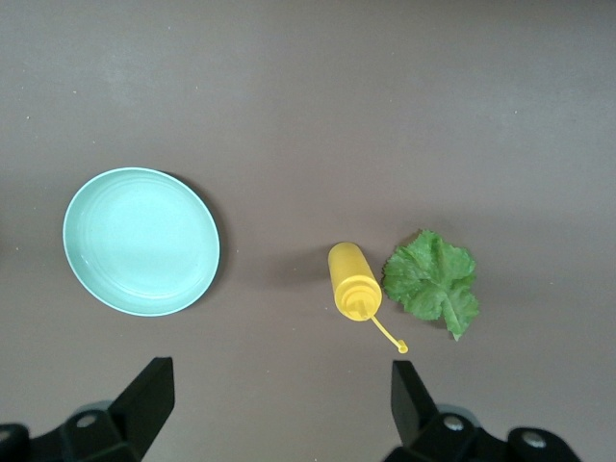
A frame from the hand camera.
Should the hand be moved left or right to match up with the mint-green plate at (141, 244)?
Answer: Left
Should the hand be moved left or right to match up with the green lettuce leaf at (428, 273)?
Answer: Right
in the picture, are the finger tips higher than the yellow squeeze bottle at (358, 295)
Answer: No
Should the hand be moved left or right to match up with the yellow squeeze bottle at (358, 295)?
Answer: Right
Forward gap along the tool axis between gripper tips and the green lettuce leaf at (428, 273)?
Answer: 33.7 centimeters
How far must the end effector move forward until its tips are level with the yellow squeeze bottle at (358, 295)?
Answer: 19.6 centimeters
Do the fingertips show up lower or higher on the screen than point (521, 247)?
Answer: Lower
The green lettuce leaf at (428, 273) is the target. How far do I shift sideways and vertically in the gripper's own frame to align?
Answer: Right: 17.5 centimeters, down: 3.6 centimeters
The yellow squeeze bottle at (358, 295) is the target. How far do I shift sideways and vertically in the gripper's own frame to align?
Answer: Right: 5.9 centimeters, down: 2.5 centimeters
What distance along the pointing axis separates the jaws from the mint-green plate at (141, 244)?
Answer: 33.3 centimeters
